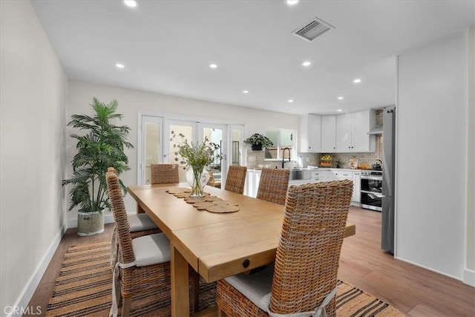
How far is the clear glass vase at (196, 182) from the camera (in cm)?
218.8
